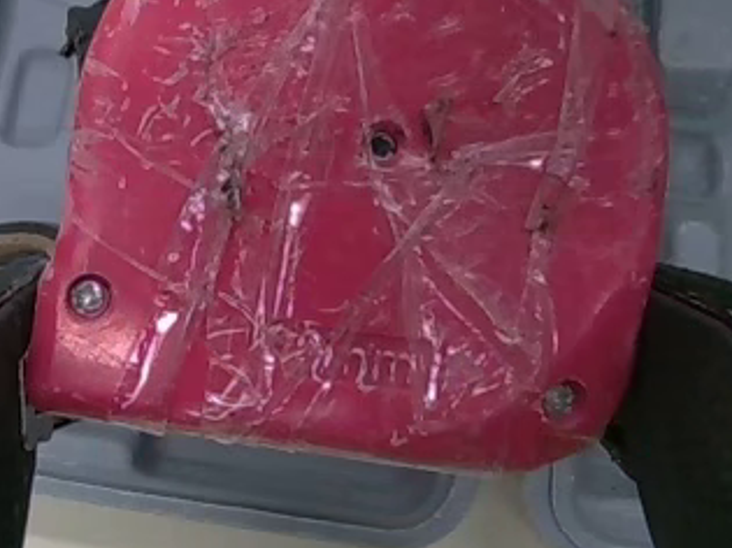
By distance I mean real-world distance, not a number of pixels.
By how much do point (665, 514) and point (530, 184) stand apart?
0.033 metres

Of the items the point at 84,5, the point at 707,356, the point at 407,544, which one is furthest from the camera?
the point at 84,5

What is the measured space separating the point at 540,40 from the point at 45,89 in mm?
134

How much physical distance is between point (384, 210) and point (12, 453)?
43 mm

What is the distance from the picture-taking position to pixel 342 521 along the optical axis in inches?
6.12

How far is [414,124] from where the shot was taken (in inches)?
3.39

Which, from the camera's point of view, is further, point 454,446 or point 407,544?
point 407,544

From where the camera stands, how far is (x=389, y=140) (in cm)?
8.6

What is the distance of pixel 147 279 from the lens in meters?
0.084

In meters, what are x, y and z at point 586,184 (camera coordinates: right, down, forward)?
(0.020, -0.008, 0.088)

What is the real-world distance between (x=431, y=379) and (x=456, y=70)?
0.029 meters

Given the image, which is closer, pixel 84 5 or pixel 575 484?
pixel 575 484

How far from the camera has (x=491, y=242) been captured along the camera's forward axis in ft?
0.284

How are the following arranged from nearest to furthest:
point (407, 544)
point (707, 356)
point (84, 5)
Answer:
1. point (707, 356)
2. point (407, 544)
3. point (84, 5)

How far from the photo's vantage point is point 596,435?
0.091 m

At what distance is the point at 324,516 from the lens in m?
0.156

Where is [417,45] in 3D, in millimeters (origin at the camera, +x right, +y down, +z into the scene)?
(5, -22, 86)

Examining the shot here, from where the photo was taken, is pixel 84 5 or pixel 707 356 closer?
pixel 707 356

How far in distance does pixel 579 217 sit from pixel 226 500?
0.314ft

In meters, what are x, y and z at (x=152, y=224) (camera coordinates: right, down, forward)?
(-0.020, -0.005, 0.084)

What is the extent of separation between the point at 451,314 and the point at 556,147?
1.9 centimetres

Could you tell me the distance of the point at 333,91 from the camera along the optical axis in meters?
0.085

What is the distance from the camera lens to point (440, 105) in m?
0.086
